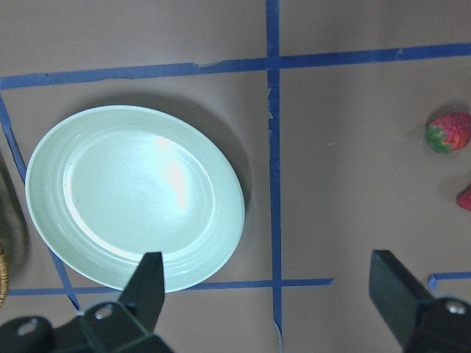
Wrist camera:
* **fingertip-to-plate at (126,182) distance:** 20.1 cm
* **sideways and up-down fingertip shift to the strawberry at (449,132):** 15.1 cm to the right and 4.8 cm up
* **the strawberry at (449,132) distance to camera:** 27.3 cm
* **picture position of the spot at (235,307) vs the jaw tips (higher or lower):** lower
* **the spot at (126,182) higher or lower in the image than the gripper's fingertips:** higher
